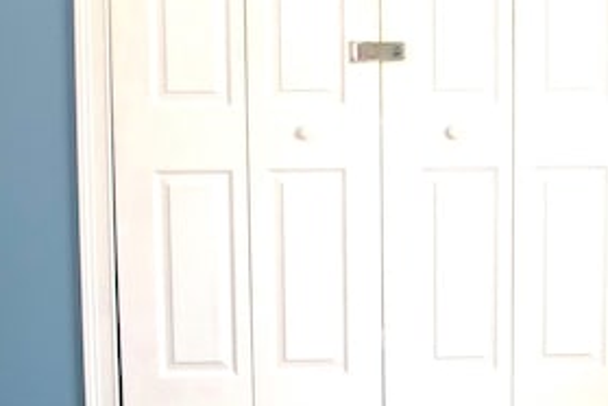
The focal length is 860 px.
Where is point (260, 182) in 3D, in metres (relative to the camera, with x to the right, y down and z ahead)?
(-0.13, -0.07, 2.61)

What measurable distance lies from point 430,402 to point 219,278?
752mm

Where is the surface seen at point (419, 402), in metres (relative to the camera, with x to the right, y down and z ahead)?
(0.36, 0.61, 2.66)

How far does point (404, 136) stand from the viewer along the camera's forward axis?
101 inches

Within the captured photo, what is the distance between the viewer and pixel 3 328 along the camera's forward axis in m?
2.70

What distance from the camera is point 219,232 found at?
8.65 ft

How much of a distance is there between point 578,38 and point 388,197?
2.45 ft

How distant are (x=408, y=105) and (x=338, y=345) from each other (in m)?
0.76

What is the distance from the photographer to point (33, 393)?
8.90 ft

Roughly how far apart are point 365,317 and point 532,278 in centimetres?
53

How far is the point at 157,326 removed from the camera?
2682mm

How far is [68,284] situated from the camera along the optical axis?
2.67 m

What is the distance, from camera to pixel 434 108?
8.36ft

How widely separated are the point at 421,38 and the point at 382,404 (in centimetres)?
112

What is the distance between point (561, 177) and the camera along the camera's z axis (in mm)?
2555

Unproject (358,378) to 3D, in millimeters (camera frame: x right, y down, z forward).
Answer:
(172, 534, 2661)

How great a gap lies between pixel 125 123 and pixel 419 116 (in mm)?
881

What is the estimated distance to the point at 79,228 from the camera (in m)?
2.63
